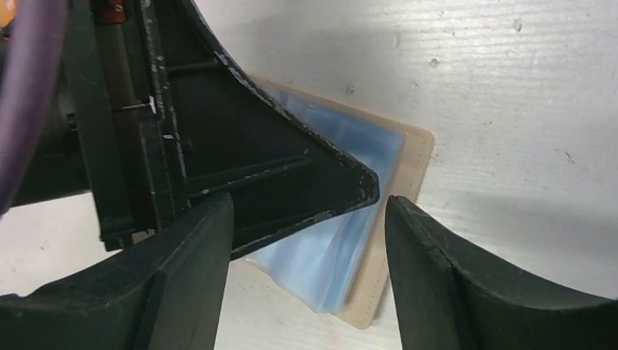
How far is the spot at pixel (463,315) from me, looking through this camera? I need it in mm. It's roughly 74 mm from the lens.
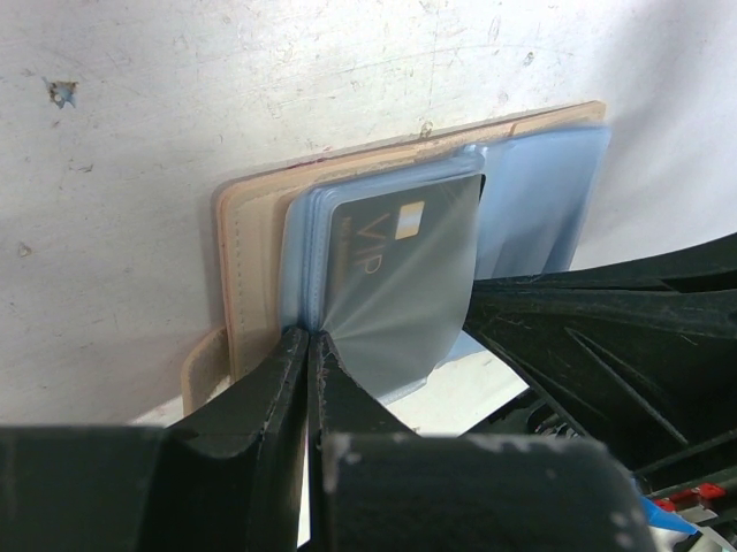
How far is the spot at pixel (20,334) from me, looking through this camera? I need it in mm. It's roughly 98 mm from the lens.
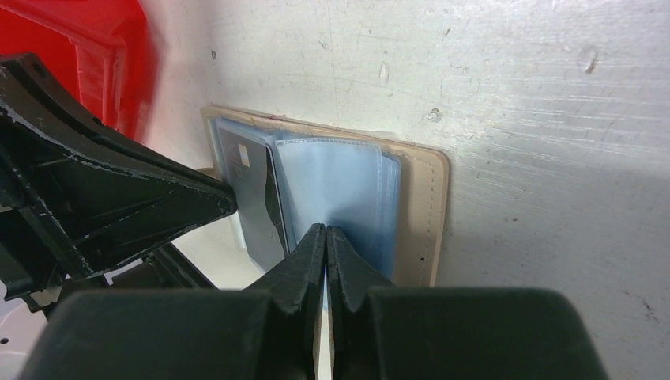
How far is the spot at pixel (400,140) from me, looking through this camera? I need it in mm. It's roughly 113 mm from the lens.
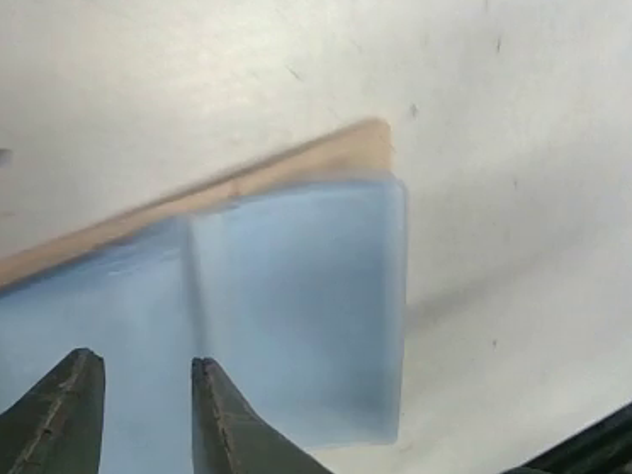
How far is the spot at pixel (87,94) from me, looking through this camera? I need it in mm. It's roughly 167 mm from the lens.
